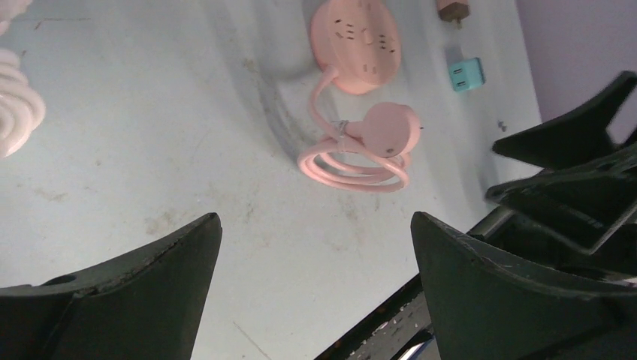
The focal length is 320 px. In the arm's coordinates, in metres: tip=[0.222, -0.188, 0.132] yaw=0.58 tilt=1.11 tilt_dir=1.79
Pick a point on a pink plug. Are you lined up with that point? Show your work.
Pink plug: at (387, 130)
Where the gripper would land if lowered straight down: (223, 218)
Gap right in the picture ≈ 0.067 m
Gap up in the picture ≈ 0.055 m
Picture right, in the arm's axes = (cos(yaw), sin(yaw)) = (cos(0.58), sin(0.58)) = (0.836, 0.548)
Picture up, in the arm's axes = (-sin(yaw), cos(yaw)) = (-0.548, 0.836)
Move = gap right × picture right + gap up × picture up = 0.067 × (0.836, 0.548) + 0.055 × (-0.548, 0.836) = (0.026, 0.083) m
Goal = tip + move = (0.222, -0.188) + (0.026, 0.083) = (0.248, -0.105) m
Distance to move = √(0.026² + 0.083²) = 0.087 m
Lined up (within 0.02 m)? 0.087 ≥ 0.02, so no
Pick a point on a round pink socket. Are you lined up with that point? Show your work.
Round pink socket: at (354, 41)
Where the gripper would land if lowered straight down: (223, 218)
Gap right in the picture ≈ 0.114 m
Gap up in the picture ≈ 0.169 m
Picture right, in the arm's axes = (cos(yaw), sin(yaw)) = (cos(0.58), sin(0.58)) = (0.836, 0.548)
Picture up, in the arm's axes = (-sin(yaw), cos(yaw)) = (-0.548, 0.836)
Move = gap right × picture right + gap up × picture up = 0.114 × (0.836, 0.548) + 0.169 × (-0.548, 0.836) = (0.003, 0.204) m
Goal = tip + move = (0.222, -0.188) + (0.003, 0.204) = (0.225, 0.016) m
Distance to move = √(0.003² + 0.204²) = 0.204 m
Lined up (within 0.02 m)? 0.204 ≥ 0.02, so no
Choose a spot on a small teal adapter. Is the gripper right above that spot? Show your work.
Small teal adapter: at (466, 73)
Where the gripper would land if lowered straight down: (223, 218)
Gap right in the picture ≈ 0.324 m
Gap up in the picture ≈ 0.195 m
Picture right, in the arm's axes = (cos(yaw), sin(yaw)) = (cos(0.58), sin(0.58)) = (0.836, 0.548)
Picture up, in the arm's axes = (-sin(yaw), cos(yaw)) = (-0.548, 0.836)
Move = gap right × picture right + gap up × picture up = 0.324 × (0.836, 0.548) + 0.195 × (-0.548, 0.836) = (0.164, 0.341) m
Goal = tip + move = (0.222, -0.188) + (0.164, 0.341) = (0.386, 0.153) m
Distance to move = √(0.164² + 0.341²) = 0.378 m
Lined up (within 0.02 m)? 0.378 ≥ 0.02, so no
